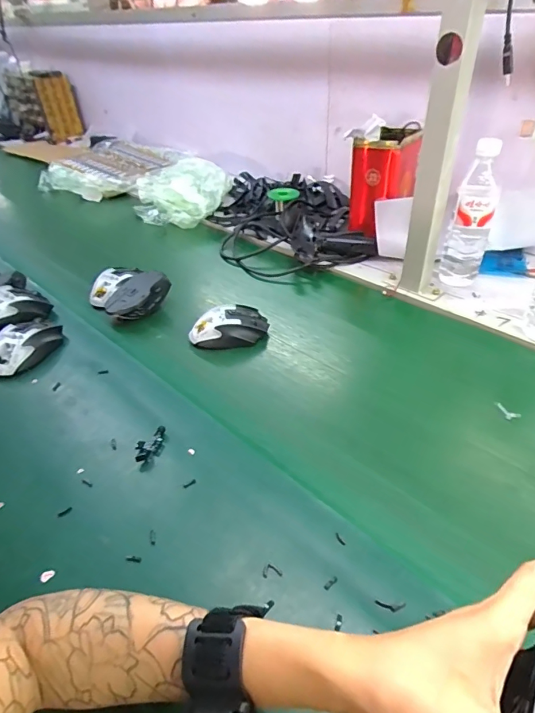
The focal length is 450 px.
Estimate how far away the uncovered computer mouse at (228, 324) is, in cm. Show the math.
Endpoints: (188, 332), (268, 332)
Real span ≈ 12.0 cm
Apparent span = 268 - 188 = 80 px
Distance = focal length · real span / apparent span = 450 · 12.0 / 80 = 67.5 cm
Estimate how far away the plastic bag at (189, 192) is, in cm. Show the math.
Endpoints: (138, 216), (228, 175)
Real span ≈ 24.2 cm
Apparent span = √((228 - 138)² + (216 - 175)²) = 99 px
Distance = focal length · real span / apparent span = 450 · 24.2 / 99 = 110.0 cm
